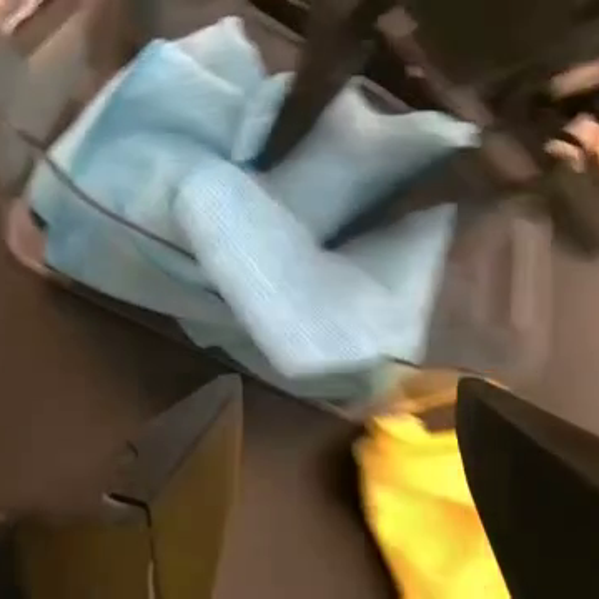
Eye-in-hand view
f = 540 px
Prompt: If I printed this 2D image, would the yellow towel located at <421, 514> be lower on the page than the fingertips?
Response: Yes.

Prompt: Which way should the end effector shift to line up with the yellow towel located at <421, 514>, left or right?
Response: Looks like right.

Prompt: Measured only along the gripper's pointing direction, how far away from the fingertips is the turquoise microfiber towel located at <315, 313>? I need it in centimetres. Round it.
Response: Around 10cm forward.

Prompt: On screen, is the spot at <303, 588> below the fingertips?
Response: Yes.

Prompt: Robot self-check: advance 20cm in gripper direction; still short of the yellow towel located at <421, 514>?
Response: no

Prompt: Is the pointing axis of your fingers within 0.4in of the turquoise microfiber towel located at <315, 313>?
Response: no

